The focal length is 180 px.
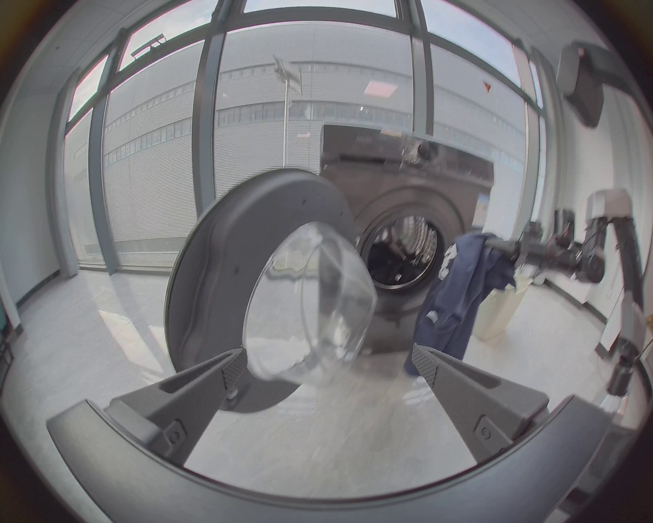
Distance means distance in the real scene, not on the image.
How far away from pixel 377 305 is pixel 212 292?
0.559 meters

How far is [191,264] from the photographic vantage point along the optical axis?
0.139 meters

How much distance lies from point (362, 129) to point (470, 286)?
46.5 centimetres

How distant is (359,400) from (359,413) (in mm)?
50

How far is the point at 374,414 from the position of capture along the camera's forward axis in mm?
480

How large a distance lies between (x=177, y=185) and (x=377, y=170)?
1395mm

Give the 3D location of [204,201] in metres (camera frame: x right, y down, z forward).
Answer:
(-0.810, -0.394, 1.002)

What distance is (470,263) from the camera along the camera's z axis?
323 mm

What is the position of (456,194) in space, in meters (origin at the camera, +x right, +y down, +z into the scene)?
(0.405, -0.204, 0.449)

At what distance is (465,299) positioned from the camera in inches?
13.32

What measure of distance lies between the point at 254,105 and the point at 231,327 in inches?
54.32

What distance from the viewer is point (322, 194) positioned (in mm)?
269

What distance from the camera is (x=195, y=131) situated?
2.587 ft

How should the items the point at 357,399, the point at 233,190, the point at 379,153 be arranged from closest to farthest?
the point at 233,190, the point at 379,153, the point at 357,399

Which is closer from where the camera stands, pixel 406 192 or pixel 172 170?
pixel 406 192

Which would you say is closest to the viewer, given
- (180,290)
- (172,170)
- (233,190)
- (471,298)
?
(180,290)

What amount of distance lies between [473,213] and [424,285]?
1.011 ft

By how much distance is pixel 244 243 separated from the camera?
16.7 cm

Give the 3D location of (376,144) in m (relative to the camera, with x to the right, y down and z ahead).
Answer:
(0.130, -0.296, 0.392)

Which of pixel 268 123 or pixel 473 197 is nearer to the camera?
pixel 473 197

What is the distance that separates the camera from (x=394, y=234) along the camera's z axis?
31.40 inches

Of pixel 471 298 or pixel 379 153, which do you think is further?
pixel 379 153

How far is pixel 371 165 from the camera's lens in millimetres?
419
